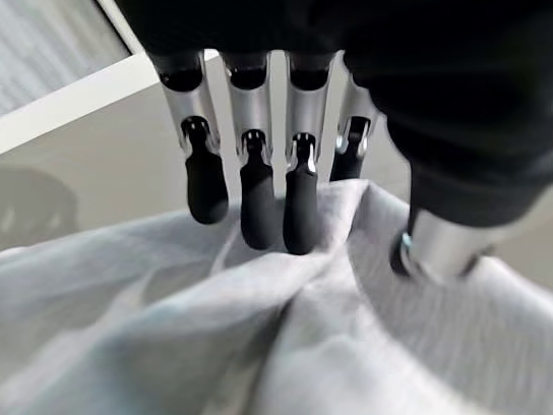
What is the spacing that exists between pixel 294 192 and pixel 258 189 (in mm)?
15

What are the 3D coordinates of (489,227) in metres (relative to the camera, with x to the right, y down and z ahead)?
(0.060, 0.006, 0.086)

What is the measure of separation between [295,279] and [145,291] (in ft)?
0.22

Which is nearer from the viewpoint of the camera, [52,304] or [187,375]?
[187,375]

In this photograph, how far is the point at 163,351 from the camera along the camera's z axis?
104 millimetres

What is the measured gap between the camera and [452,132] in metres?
0.06

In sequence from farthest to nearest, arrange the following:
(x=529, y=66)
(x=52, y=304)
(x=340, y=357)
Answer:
(x=52, y=304) > (x=340, y=357) > (x=529, y=66)

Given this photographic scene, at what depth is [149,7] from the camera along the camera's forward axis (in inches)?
2.78

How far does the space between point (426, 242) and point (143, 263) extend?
11.8cm

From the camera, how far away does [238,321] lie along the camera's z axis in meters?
0.11

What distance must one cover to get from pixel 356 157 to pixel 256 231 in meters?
0.05

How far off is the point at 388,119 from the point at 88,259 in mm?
139

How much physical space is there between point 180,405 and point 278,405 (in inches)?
1.17

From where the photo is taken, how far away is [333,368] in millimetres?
96

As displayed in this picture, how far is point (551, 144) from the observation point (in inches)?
2.26

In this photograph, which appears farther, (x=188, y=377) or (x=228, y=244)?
(x=228, y=244)

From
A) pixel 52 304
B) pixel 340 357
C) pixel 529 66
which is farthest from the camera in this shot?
pixel 52 304

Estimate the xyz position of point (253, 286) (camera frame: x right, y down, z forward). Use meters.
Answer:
(-0.008, 0.028, 0.111)

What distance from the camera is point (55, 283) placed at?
0.465 ft

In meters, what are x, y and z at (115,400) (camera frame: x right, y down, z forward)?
(-0.049, 0.059, 0.100)

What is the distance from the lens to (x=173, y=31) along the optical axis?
7.6cm

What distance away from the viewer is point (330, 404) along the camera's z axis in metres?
0.09

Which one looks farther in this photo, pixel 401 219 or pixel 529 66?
pixel 401 219
